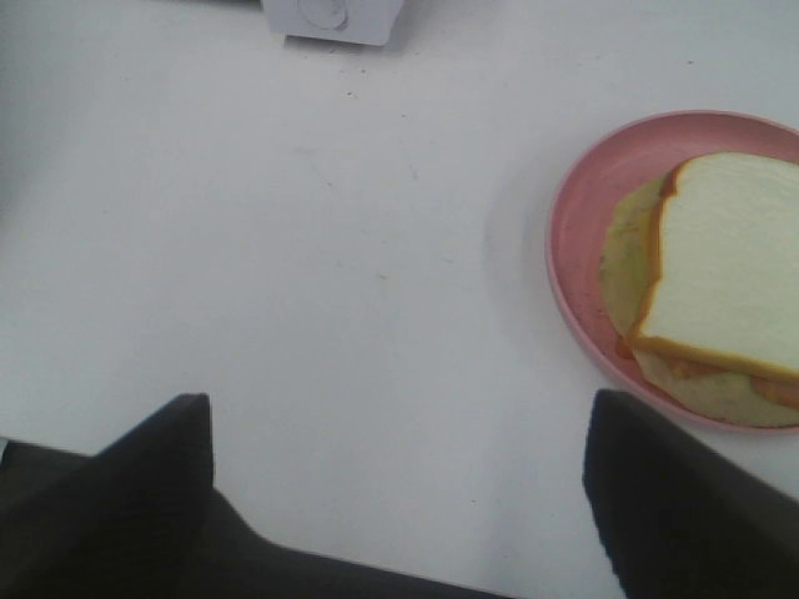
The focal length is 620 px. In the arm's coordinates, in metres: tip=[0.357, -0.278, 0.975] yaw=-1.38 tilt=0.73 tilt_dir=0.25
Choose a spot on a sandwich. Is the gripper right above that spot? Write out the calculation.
Sandwich: at (730, 262)
Where the gripper would land: (411, 487)
Gap right in the picture ≈ 0.174 m
Gap up in the picture ≈ 0.114 m
Picture right, in the arm's axes = (cos(yaw), sin(yaw)) = (cos(-1.38), sin(-1.38)) = (0.190, -0.982)
Picture up, in the arm's axes = (-sin(yaw), cos(yaw)) = (0.982, 0.190)
Move = gap right × picture right + gap up × picture up = 0.174 × (0.190, -0.982) + 0.114 × (0.982, 0.190) = (0.145, -0.149) m
Target = tip + move = (0.357, -0.278) + (0.145, -0.149) = (0.502, -0.427) m
Distance to move = √(0.145² + (-0.149)²) = 0.208 m
Lined up (within 0.02 m)? 0.208 ≥ 0.02, so no
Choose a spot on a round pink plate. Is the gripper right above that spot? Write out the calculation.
Round pink plate: at (573, 237)
Where the gripper would land: (411, 487)
Gap right in the picture ≈ 0.105 m
Gap up in the picture ≈ 0.152 m
Picture right, in the arm's axes = (cos(yaw), sin(yaw)) = (cos(-1.38), sin(-1.38)) = (0.190, -0.982)
Picture up, in the arm's axes = (-sin(yaw), cos(yaw)) = (0.982, 0.190)
Move = gap right × picture right + gap up × picture up = 0.105 × (0.190, -0.982) + 0.152 × (0.982, 0.190) = (0.169, -0.074) m
Target = tip + move = (0.357, -0.278) + (0.169, -0.074) = (0.526, -0.352) m
Distance to move = √(0.169² + (-0.074)²) = 0.184 m
Lined up (within 0.02 m)? 0.184 ≥ 0.02, so no
